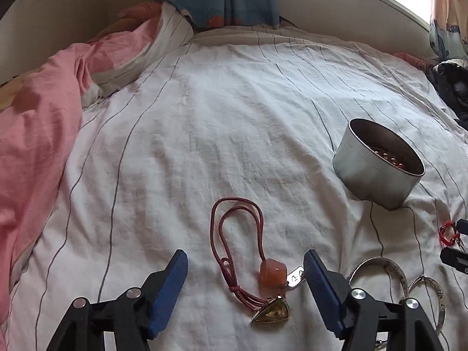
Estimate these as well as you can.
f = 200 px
- With respect to the yellowish triangular pendant at (275, 311), what is the relative position of the amber stone at (273, 272) along the camera's left/right, up/down and forward/back axes?
- 0.0 cm to the left / 2.0 cm up / 1.2 cm forward
- Is the measured width of the amber stone above 2.8 cm?
A) No
B) Yes
- A
